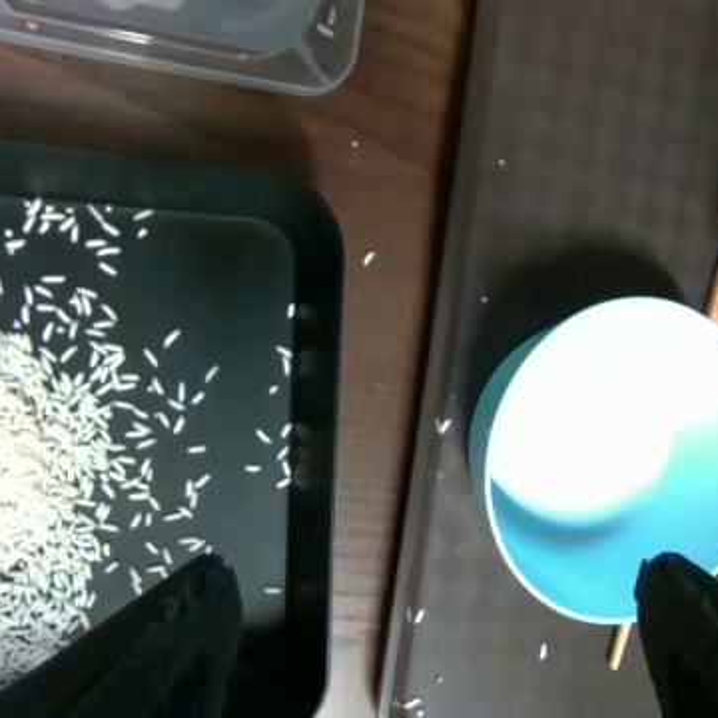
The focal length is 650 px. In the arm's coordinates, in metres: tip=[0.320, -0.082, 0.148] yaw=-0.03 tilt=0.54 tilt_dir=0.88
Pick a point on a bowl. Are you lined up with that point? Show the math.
Bowl: at (617, 431)
Spot straight below the gripper: (288, 434)
Gap right in the picture ≈ 0.138 m
Gap up in the picture ≈ -0.004 m
Picture right, in the arm's axes = (cos(yaw), sin(yaw)) = (cos(-0.03), sin(-0.03)) = (1.000, -0.030)
Picture up, in the arm's axes = (-sin(yaw), cos(yaw)) = (0.030, 1.000)
Move = gap right · picture right + gap up · picture up = 0.138 · (1.000, -0.030) + (-0.004) · (0.030, 1.000) = (0.138, -0.008) m
Goal = tip + move = (0.320, -0.082) + (0.138, -0.008) = (0.458, -0.090) m
Length of the move = √(0.138² + (-0.008)²) = 0.138 m
Lined up (within 0.02 m)? 0.138 ≥ 0.02, so no
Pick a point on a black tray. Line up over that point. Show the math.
Black tray: at (236, 258)
Spot straight below the gripper: (288, 434)
Gap right in the picture ≈ -0.019 m
Gap up in the picture ≈ 0.063 m
Picture right, in the arm's axes = (cos(yaw), sin(yaw)) = (cos(-0.03), sin(-0.03)) = (1.000, -0.030)
Picture up, in the arm's axes = (-sin(yaw), cos(yaw)) = (0.030, 1.000)
Move = gap right · picture right + gap up · picture up = -0.019 · (1.000, -0.030) + 0.063 · (0.030, 1.000) = (-0.017, 0.064) m
Goal = tip + move = (0.320, -0.082) + (-0.017, 0.064) = (0.303, -0.018) m
Length of the move = √((-0.017)² + 0.064²) = 0.066 m
Lined up to begin with (within 0.02 m)? 0.066 ≥ 0.02, so no
